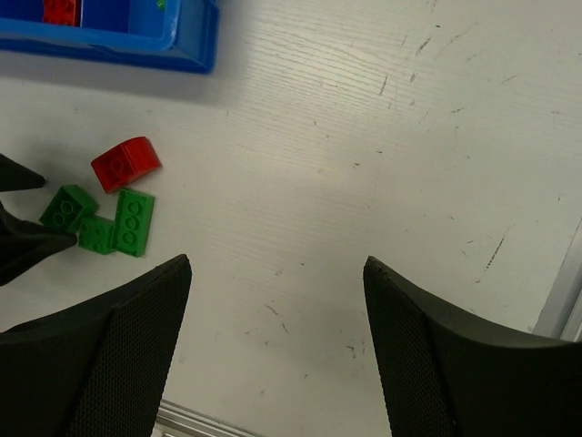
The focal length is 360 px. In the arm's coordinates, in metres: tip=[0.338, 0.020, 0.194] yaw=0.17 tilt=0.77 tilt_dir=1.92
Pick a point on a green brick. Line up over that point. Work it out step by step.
Green brick: at (134, 205)
Spot straight below the gripper: (318, 215)
Gap right in the image ≈ -0.182 m
Gap up in the image ≈ 0.007 m
Image right, in the arm's axes = (cos(yaw), sin(yaw)) = (cos(0.17), sin(0.17)) = (0.986, 0.169)
Image up, in the arm's axes = (-sin(yaw), cos(yaw)) = (-0.169, 0.986)
Move = gap right * image right + gap up * image up = -0.182 * (0.986, 0.169) + 0.007 * (-0.169, 0.986) = (-0.181, -0.024) m
New position = tip + move = (0.338, 0.020) + (-0.181, -0.024) = (0.157, -0.004) m
Distance to move = sqrt((-0.181)^2 + (-0.024)^2) = 0.183 m
Lined up already (within 0.02 m)? 0.183 >= 0.02, so no
